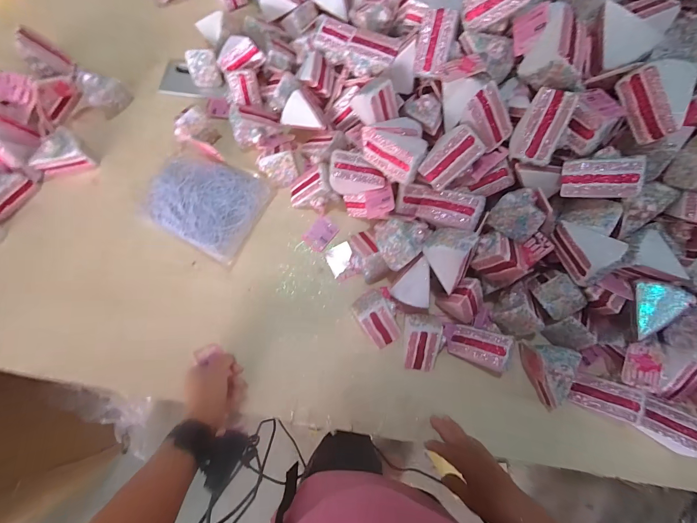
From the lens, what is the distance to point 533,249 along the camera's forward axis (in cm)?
52.0

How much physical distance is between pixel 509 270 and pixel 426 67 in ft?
1.14

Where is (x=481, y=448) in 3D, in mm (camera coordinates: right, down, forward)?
(200, 281, 485)

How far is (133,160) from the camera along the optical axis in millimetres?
638

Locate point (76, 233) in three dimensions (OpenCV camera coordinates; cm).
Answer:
(-51.5, -5.3, 61.0)

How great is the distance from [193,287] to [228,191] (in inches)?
7.41

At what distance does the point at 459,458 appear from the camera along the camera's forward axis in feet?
1.56

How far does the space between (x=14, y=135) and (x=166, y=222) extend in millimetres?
341

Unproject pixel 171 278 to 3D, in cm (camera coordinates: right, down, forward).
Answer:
(-32.5, 3.2, 59.2)

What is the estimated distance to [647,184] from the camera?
1.580 ft

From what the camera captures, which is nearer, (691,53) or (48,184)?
(691,53)

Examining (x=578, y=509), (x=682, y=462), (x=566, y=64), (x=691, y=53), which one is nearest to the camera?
(x=566, y=64)

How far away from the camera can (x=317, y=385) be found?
1.809ft

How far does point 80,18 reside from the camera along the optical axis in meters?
0.81

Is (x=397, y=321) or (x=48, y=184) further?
(x=48, y=184)

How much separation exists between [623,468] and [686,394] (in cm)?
18.6

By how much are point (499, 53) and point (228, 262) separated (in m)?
0.56

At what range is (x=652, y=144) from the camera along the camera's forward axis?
0.44 meters

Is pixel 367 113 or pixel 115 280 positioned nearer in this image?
pixel 367 113

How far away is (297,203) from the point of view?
0.60 meters

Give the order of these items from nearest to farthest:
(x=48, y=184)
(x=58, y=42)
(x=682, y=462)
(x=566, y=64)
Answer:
(x=566, y=64) → (x=682, y=462) → (x=48, y=184) → (x=58, y=42)

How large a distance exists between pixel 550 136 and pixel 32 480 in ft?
4.53

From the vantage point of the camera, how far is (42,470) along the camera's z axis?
0.86 m
